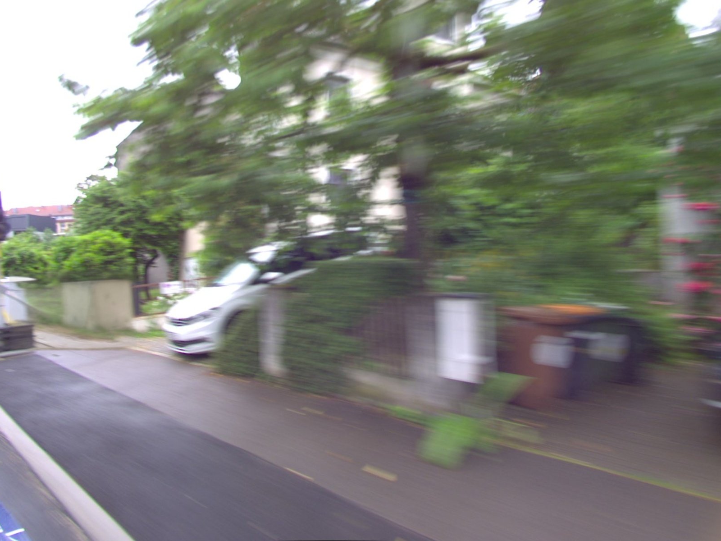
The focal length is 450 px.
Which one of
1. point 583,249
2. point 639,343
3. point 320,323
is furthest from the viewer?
point 583,249

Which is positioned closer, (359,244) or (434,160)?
(434,160)

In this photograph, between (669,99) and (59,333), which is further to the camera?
(59,333)

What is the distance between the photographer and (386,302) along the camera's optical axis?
4.16 meters

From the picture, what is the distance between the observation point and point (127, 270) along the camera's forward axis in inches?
448

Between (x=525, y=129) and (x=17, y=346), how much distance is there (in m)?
9.03

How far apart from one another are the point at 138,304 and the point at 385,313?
9350mm

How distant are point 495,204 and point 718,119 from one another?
12.4 ft

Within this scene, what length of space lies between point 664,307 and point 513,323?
3735 millimetres

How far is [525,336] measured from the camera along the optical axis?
428cm

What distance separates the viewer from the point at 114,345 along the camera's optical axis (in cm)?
902

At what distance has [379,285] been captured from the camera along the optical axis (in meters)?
4.22

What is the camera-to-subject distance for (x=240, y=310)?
6.85 meters

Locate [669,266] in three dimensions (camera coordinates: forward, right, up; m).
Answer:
(7.79, 5.13, 0.07)

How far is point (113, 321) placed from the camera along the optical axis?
9.38 metres

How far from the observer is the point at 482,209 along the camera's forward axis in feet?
28.5

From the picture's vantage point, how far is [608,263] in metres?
6.88

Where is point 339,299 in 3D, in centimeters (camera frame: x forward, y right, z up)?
(450, -21, -28)

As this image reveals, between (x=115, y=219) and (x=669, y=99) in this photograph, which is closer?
(x=669, y=99)

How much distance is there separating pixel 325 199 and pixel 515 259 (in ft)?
12.8

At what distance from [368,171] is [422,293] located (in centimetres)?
135

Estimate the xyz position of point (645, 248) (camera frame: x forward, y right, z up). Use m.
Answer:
(7.76, 4.72, 0.36)

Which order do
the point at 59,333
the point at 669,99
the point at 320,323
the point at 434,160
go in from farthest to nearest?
the point at 59,333 > the point at 320,323 > the point at 434,160 > the point at 669,99
